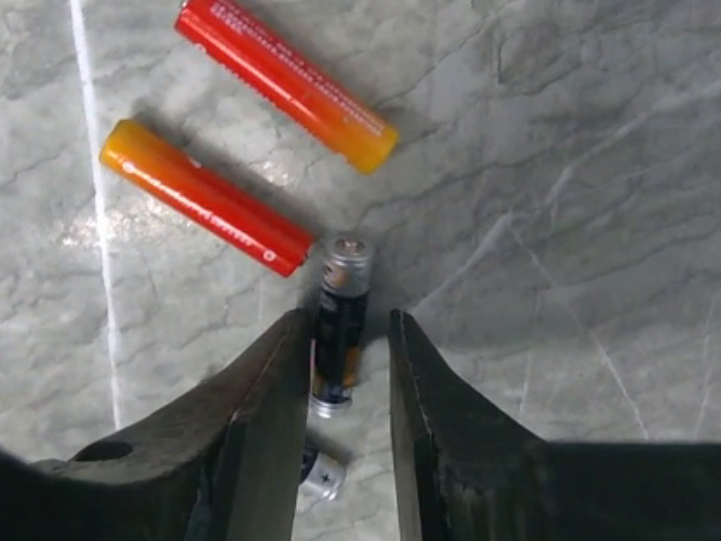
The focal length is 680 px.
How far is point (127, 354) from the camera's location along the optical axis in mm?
162

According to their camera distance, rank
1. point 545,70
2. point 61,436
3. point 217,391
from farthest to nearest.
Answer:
point 61,436 → point 545,70 → point 217,391

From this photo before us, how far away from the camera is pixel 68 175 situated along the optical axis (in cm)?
14.0

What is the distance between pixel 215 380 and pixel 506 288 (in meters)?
0.068

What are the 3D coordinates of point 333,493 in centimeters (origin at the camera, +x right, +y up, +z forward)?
(-0.6, -5.4, 16.8)

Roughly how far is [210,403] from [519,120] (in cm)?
7.5

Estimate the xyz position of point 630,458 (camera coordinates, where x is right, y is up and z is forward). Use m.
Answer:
(0.013, -0.009, 0.033)

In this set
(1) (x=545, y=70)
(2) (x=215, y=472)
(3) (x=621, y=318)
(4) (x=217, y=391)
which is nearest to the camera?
(2) (x=215, y=472)

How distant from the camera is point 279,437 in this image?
116 mm

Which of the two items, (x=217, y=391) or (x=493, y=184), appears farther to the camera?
(x=493, y=184)

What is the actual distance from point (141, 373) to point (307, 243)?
0.060 m

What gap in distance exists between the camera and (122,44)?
0.409 ft

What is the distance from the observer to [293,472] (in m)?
0.136

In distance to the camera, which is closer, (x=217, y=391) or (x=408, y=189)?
(x=217, y=391)

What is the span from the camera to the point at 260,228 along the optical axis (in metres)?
0.132

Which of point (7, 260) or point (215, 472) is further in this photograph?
point (7, 260)

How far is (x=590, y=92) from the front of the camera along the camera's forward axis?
0.121 m

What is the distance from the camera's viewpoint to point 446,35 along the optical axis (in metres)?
0.119

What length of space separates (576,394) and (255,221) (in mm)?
83

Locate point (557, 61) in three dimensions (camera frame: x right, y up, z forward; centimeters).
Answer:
(3.5, 3.7, 11.9)

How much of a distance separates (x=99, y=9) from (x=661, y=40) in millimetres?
100

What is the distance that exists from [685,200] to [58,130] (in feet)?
0.407

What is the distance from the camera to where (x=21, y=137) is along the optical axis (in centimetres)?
13.6
